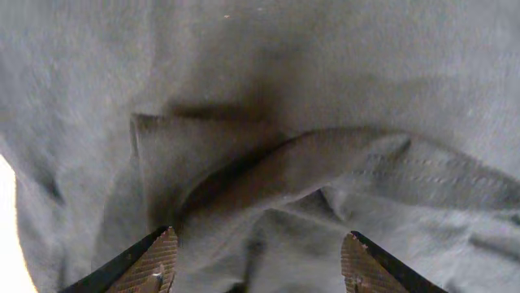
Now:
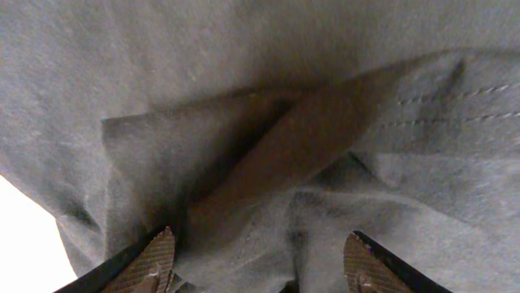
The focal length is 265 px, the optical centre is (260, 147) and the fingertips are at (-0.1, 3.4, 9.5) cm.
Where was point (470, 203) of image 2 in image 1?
[393, 240]
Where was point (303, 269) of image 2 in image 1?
[254, 274]
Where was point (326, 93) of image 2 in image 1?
[320, 138]
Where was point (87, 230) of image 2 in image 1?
[51, 202]
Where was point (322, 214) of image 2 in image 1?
[281, 231]
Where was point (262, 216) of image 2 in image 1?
[242, 224]
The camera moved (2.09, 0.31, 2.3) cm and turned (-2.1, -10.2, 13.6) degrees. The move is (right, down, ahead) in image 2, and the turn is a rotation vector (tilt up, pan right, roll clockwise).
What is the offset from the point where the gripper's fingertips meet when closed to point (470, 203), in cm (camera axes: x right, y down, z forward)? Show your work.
Match in image 1: (393, 240)
Lens distortion: small
Without the rotation = (393, 240) rotated by (2.1, 10.2, -13.6) degrees = (476, 197)
Disparity in x = 476 - 470 = 6 px, too small to triangulate
Depth ≈ 11.4 cm
Right of the camera ≈ 9.2 cm
Down from the camera ≈ 2.4 cm
Offset = (right, down, depth) - fingertips = (9.2, 2.4, 11.4) - (-0.1, 3.4, 9.5) = (9.3, -1.0, 1.9) cm
Would closing now pinch that exact spot? no
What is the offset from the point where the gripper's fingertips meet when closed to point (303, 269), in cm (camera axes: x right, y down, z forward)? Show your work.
Match in image 1: (254, 274)
Lens distortion: small
Without the rotation = (254, 274) rotated by (2.1, 10.2, -13.6) degrees = (330, 257)
Disparity in x = 330 - 303 = 27 px
Pixels from centre = 330 - 260 = 70 px
Depth = (focal length · move right - pixels from centre · move ahead) / disparity = (265 · 2.09 - 70 · 2.3) / 27 = (553.85 - 161) / 27 = 392.85 / 27 = 14.6 cm
Right of the camera = (x - centre x) · depth / focal length = (303 - 260) · 14.6 / 265 = 2.4 cm
Down from the camera = (y - centre y) · depth / focal length = (269 - 147) · 14.6 / 265 = 6.7 cm
Offset = (right, down, depth) - fingertips = (2.4, 6.7, 14.6) - (-0.1, 3.4, 9.5) = (2.5, 3.3, 5.1) cm
Would closing now pinch that exact spot? no
